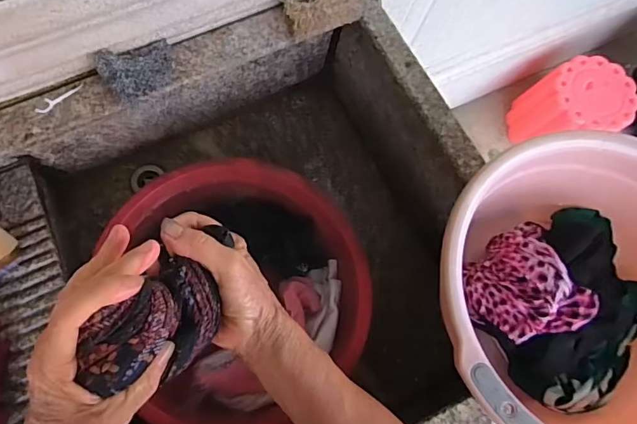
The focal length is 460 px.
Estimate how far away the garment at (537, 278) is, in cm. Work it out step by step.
Opposite edges: (497, 235), (575, 332)
True size ≈ 12.7 cm
Apparent size = √((575 - 497)² + (332 - 235)²) = 124 px
Depth = focal length × true size / apparent size = 460 × 12.7 / 124 = 47.1 cm
